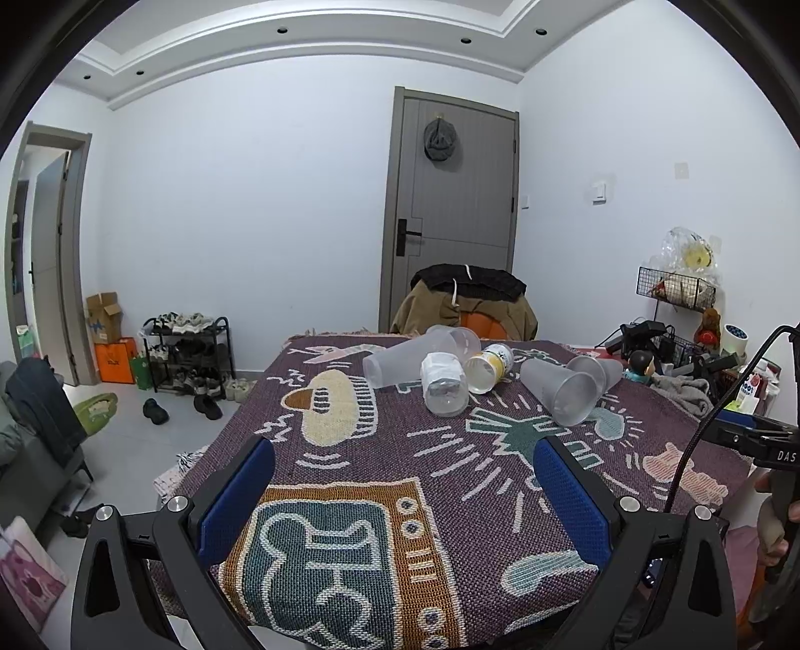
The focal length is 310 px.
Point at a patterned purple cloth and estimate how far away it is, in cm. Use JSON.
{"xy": [398, 526], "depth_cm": 23.8}
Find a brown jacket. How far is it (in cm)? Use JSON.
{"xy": [426, 308], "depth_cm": 127.2}
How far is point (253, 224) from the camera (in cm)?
165.2
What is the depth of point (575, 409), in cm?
40.0
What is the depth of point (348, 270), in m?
1.854
